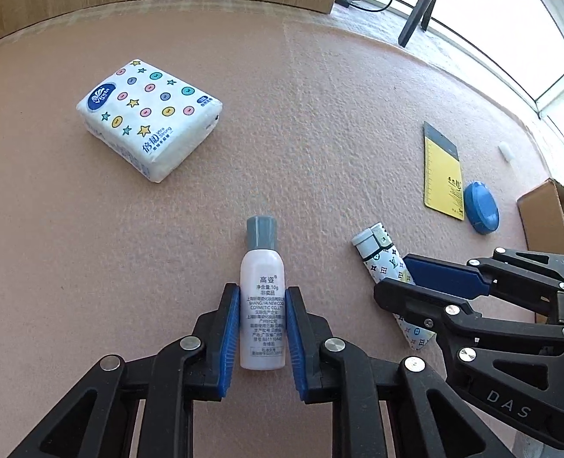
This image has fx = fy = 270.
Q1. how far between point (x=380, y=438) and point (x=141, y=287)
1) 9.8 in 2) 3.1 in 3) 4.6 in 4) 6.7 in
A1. 3

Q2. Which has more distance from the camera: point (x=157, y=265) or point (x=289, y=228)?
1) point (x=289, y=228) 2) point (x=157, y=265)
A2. 1

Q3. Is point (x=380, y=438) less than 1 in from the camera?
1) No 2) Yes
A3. 1

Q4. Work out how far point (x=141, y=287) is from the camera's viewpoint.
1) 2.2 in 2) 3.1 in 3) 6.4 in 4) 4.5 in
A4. 4

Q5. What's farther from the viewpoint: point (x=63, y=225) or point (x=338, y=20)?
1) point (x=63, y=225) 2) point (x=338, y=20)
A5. 2

